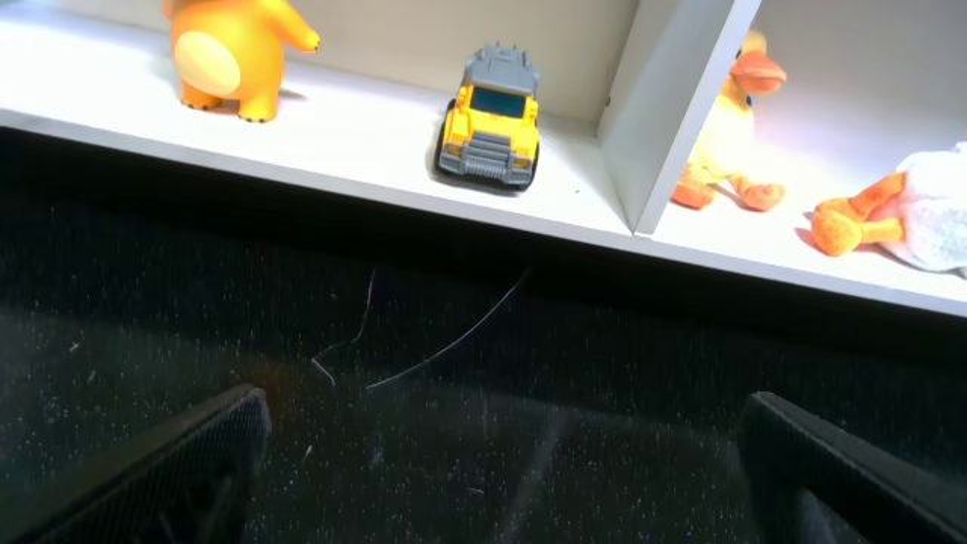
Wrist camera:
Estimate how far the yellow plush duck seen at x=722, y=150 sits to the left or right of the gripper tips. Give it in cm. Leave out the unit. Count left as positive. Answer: -15.8
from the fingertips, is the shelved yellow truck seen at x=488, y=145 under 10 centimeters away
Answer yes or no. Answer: No.
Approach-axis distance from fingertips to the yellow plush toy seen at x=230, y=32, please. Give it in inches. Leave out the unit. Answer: 9.4
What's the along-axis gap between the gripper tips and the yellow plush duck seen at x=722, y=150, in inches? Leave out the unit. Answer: 11.3
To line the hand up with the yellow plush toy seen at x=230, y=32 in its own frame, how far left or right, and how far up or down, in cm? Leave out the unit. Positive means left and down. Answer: (+15.8, -7.3)
